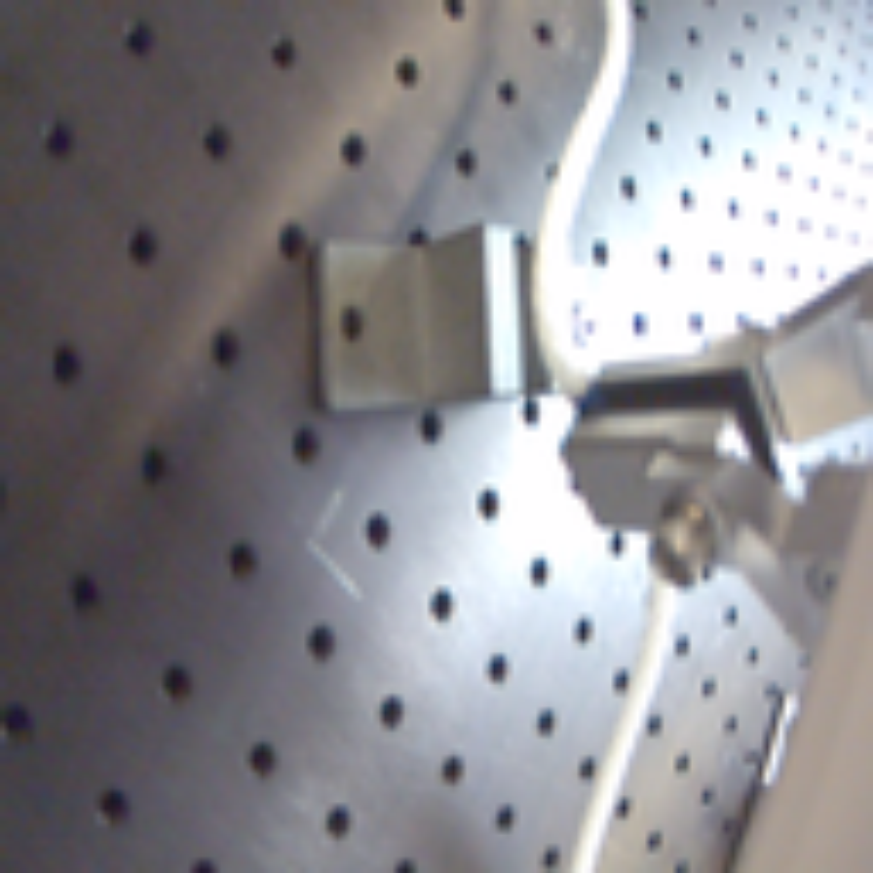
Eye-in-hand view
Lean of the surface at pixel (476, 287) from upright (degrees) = 0
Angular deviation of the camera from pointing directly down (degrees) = 36
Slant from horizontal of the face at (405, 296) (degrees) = 2
